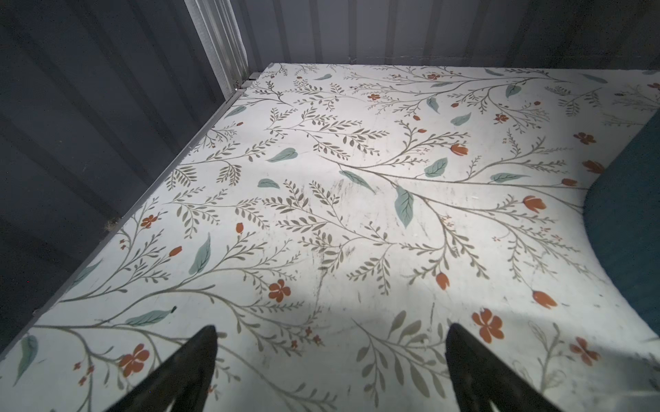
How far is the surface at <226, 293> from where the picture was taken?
About 158 millimetres
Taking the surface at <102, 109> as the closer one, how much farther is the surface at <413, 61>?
About 115 millimetres
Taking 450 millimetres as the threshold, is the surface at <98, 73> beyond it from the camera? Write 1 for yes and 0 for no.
0
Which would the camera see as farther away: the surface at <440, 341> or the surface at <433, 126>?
The surface at <433, 126>
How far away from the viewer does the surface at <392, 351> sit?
About 130 millimetres
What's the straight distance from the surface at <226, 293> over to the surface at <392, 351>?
About 112 millimetres
